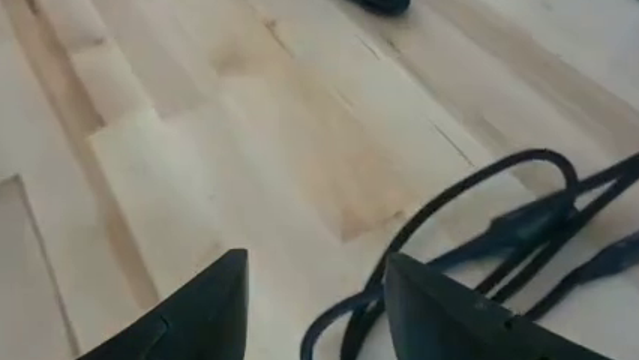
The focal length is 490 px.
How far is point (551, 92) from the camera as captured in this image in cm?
27.2

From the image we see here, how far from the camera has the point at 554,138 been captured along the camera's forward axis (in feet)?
0.843

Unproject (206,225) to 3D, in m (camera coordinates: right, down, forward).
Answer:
(-0.058, 0.023, 0.243)

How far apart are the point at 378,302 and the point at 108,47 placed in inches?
9.45

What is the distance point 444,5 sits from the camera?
31.0cm

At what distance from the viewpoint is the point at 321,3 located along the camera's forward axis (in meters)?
0.319

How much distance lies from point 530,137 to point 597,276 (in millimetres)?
75

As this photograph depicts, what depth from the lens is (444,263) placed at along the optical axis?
0.226 m

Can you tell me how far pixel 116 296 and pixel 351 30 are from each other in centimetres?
20.6

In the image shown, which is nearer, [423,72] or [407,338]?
[407,338]

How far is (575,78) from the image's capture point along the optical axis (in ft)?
0.901

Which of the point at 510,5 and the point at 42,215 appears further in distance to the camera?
the point at 510,5

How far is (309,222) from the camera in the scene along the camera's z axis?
241mm

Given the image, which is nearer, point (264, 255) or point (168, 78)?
point (264, 255)

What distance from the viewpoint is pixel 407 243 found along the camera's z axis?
233mm

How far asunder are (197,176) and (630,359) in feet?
0.691

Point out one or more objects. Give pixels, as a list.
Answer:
- cable (522, 230)

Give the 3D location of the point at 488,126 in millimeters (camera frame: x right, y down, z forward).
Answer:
(87, -28, 263)
